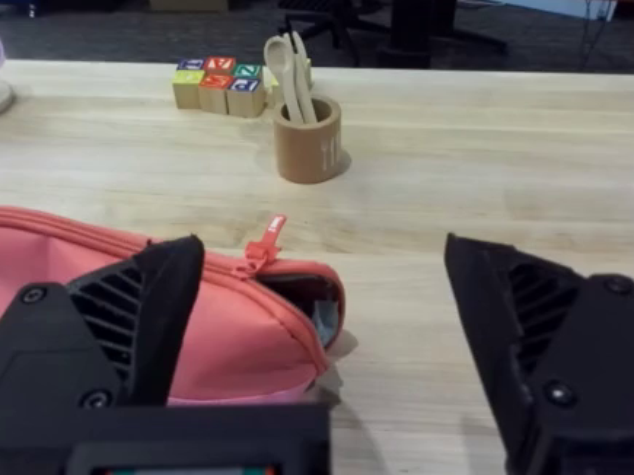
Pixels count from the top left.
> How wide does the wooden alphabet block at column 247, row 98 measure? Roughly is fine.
38 mm
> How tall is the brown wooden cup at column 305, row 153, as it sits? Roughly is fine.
56 mm
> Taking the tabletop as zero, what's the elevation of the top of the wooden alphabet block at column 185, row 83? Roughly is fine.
30 mm
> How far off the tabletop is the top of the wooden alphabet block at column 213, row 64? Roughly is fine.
30 mm
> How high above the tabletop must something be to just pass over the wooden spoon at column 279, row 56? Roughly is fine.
100 mm
